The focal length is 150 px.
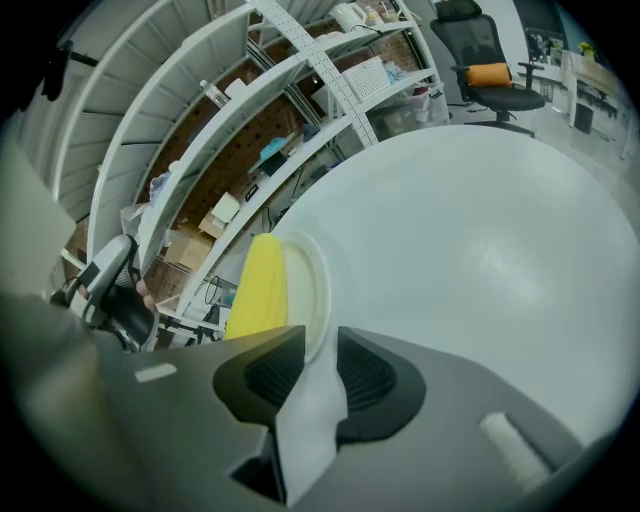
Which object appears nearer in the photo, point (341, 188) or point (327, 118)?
point (341, 188)

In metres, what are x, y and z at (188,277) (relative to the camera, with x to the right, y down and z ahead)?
(-1.243, 0.221, 1.132)

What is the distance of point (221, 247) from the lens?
82.7 cm

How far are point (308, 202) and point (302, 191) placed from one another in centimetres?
100.4

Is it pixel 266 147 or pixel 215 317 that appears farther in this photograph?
pixel 215 317

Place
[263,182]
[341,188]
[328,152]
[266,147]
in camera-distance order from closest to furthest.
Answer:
[341,188], [266,147], [263,182], [328,152]

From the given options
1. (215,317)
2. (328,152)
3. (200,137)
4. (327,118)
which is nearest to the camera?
(200,137)

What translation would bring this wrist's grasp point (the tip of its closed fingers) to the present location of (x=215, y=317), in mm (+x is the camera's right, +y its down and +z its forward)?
(-1296, 729, 1442)

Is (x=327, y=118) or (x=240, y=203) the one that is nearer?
(x=240, y=203)

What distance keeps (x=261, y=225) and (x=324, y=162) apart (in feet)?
2.699

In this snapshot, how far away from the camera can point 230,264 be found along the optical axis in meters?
1.517

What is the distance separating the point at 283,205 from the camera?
132.8 cm

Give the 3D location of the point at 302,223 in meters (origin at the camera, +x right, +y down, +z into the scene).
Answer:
(-0.028, -0.044, 0.215)

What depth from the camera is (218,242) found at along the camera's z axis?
82.5 cm

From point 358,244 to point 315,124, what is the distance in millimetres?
1409

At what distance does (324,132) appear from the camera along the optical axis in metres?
0.695

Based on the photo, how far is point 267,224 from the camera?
1311 millimetres

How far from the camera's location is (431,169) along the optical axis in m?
0.130

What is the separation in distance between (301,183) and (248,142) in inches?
22.59

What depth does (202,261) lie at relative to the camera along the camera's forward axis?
855 millimetres

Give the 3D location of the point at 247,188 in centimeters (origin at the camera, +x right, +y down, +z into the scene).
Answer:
(-67.2, -59.2, 122.5)

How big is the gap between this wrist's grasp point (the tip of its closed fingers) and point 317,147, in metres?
0.866

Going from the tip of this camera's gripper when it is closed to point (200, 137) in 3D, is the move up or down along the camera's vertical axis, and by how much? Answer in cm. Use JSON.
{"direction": "up", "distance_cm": 57.2}

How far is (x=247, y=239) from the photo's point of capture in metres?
1.431

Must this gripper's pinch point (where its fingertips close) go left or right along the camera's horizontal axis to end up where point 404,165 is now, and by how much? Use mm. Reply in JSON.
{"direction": "right", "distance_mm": 107}

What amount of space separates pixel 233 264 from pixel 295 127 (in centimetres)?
146.6

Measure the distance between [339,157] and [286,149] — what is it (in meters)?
0.708
